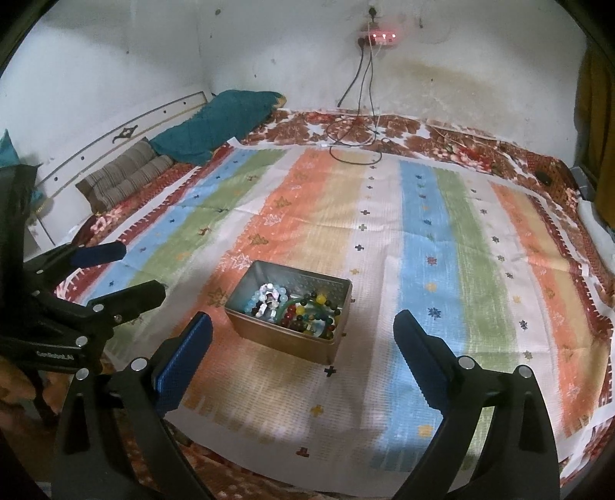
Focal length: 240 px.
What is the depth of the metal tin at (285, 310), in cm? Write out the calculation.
Real size ≈ 11.0 cm
Endpoints: (274, 348), (299, 269)
Apparent size = sqrt((299 - 274)^2 + (348 - 269)^2) = 83 px
Distance from the camera = focal length * real size / apparent size = 240 * 11.0 / 83 = 31.8 cm
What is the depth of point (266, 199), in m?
0.555
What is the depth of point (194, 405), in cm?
22.3
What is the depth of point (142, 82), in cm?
69.9
